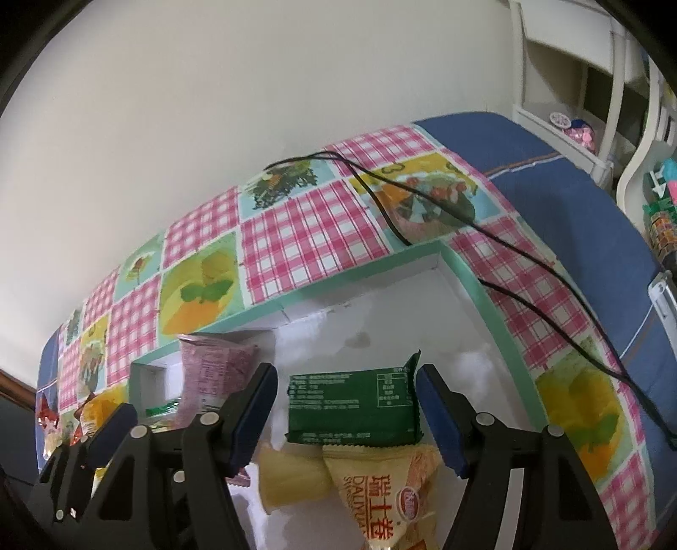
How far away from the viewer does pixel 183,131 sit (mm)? 236 millimeters
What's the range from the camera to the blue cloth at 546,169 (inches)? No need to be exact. 8 inches
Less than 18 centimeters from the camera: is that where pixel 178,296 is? no
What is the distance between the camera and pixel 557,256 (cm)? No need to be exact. 16 centimeters
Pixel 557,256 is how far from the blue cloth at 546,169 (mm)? 146 millimeters
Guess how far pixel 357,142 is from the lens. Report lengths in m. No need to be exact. 0.29 meters
